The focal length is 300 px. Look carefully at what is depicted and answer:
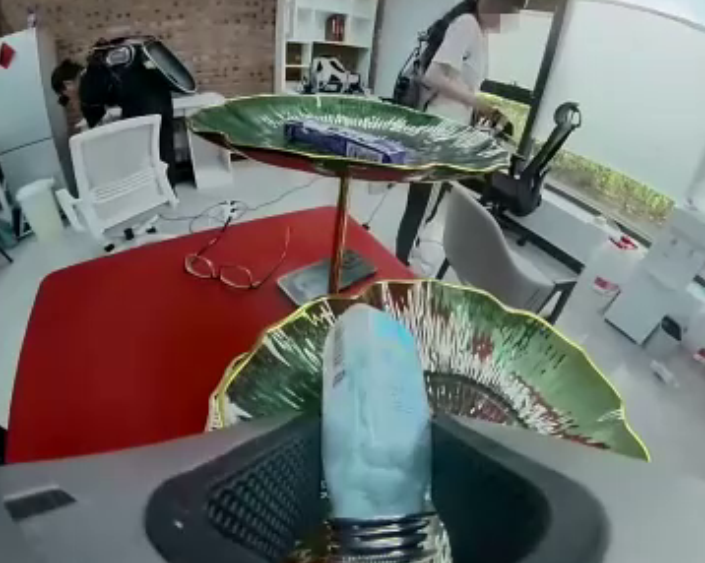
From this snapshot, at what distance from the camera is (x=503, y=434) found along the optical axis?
0.253 feet

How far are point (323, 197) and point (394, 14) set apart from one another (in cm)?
235.4

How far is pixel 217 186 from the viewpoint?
2575mm

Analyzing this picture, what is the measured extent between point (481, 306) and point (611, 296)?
2.049m

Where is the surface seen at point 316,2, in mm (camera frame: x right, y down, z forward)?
(-420, -2715, 2255)

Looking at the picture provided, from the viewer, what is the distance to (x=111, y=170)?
121.0cm

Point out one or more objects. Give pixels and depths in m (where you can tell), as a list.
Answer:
- pale blue packet (375, 410)
- top plate (341, 136): 0.153 m

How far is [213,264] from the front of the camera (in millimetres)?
472

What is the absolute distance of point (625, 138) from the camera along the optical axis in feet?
5.125

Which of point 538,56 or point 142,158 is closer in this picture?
point 142,158

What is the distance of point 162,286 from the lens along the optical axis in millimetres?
425

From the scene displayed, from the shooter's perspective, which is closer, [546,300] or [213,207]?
[546,300]

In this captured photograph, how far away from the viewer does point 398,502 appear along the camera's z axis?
0.081m

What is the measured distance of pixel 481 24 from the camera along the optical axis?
0.901m

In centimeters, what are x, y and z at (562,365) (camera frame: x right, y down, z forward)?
(12.0, 5.0, 14.5)

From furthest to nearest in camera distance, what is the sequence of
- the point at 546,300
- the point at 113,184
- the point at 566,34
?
the point at 566,34
the point at 113,184
the point at 546,300

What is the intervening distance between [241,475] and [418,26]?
3.666 meters

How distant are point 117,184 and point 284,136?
5.424 feet
